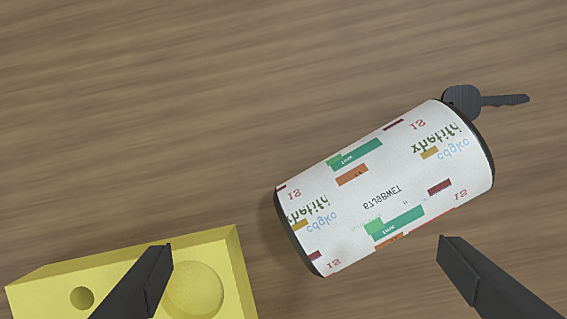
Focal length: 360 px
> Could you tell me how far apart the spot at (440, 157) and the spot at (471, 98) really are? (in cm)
8
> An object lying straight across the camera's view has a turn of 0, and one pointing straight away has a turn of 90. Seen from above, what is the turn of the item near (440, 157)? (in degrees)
30
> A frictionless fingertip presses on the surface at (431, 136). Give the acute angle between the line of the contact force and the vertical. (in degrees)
32
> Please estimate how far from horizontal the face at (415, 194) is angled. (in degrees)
10
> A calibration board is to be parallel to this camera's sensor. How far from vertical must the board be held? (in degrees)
85
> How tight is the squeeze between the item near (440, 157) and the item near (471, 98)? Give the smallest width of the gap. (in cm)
1
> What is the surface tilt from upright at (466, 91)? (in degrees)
90
